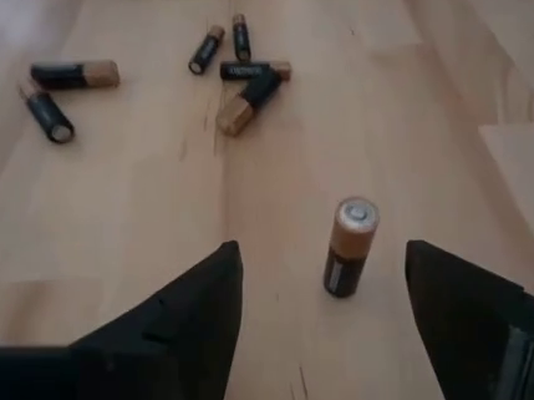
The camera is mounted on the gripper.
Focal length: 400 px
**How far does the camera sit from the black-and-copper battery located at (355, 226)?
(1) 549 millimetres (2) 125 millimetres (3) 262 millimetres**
(2) 125 millimetres

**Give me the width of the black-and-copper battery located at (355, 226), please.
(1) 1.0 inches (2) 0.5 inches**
(2) 0.5 inches

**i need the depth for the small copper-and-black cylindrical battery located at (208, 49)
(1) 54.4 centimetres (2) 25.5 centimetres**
(2) 25.5 centimetres

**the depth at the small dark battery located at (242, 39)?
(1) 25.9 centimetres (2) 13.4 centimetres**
(1) 25.9 centimetres

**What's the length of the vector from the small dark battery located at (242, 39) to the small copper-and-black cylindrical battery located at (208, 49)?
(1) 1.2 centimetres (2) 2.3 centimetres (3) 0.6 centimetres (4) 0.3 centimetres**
(2) 2.3 centimetres

